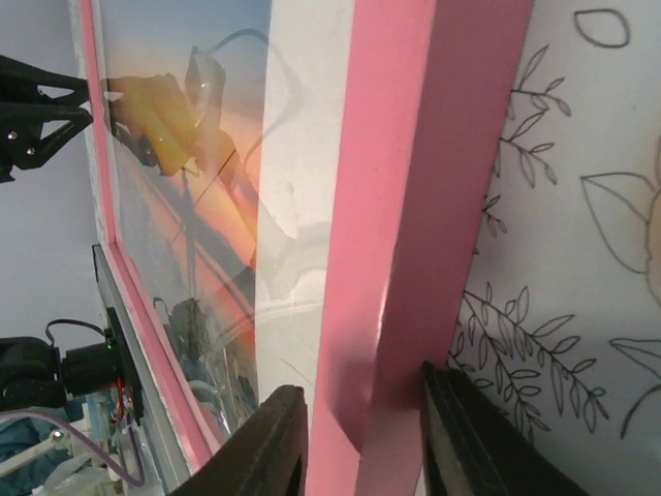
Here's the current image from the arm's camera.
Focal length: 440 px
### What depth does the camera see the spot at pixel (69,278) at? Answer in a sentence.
The spot at pixel (69,278) has a depth from the camera of 0.849 metres.

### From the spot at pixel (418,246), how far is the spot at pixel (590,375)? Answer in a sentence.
Between the spot at pixel (418,246) and the spot at pixel (590,375), the distance is 0.034 metres.

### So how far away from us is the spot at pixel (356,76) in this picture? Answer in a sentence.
The range from the camera to the spot at pixel (356,76) is 0.079 metres.

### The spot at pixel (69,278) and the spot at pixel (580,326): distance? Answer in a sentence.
Going straight from the spot at pixel (69,278) to the spot at pixel (580,326) covers 0.940 metres.

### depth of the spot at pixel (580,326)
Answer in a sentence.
The spot at pixel (580,326) lies at roughly 0.067 metres from the camera.

